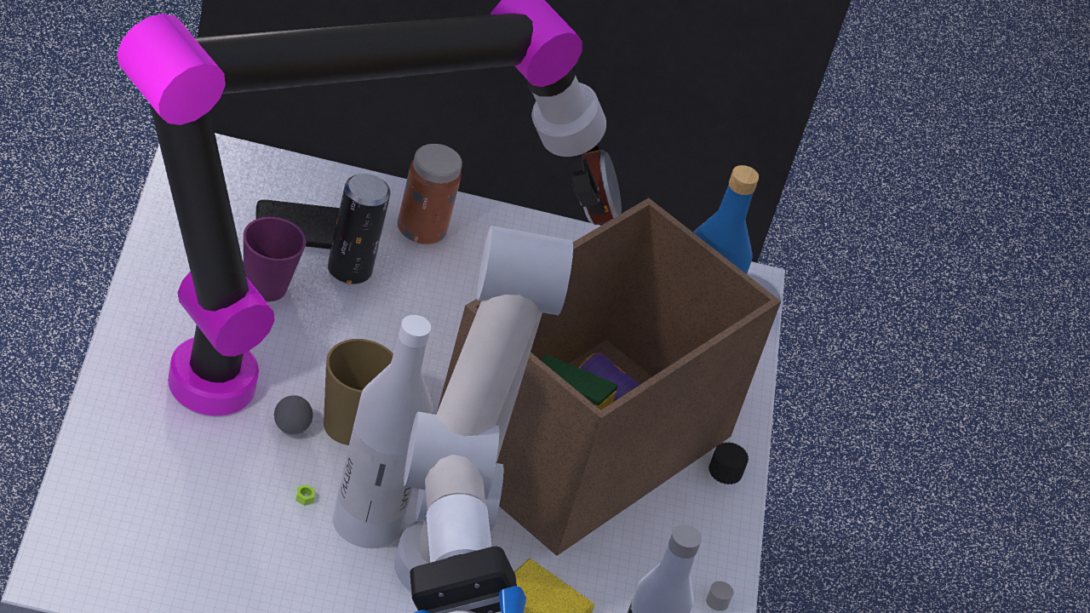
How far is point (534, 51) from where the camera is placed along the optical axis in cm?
308.1

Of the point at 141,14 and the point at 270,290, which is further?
the point at 141,14

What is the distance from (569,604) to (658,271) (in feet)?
1.419

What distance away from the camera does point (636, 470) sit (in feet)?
10.212

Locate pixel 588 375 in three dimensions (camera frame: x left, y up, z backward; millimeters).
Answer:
(-48, -76, -3169)

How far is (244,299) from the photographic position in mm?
3040

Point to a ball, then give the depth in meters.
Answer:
[293,415], 3.107 meters

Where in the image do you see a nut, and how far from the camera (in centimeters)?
(307, 491), 307.5 centimeters

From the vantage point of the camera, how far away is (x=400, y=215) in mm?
3391

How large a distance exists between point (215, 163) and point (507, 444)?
0.463 metres

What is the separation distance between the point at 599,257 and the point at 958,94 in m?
1.987

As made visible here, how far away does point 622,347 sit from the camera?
3.330 meters

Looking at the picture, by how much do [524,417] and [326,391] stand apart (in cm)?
23.1

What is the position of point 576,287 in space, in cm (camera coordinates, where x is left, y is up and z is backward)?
(-3.5, 2.1, -318.6)

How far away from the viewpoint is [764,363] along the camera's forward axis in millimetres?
3376

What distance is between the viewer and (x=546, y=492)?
10.027ft

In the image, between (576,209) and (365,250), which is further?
(576,209)

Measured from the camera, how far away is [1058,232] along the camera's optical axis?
481.2 cm

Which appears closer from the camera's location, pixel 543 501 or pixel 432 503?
pixel 432 503
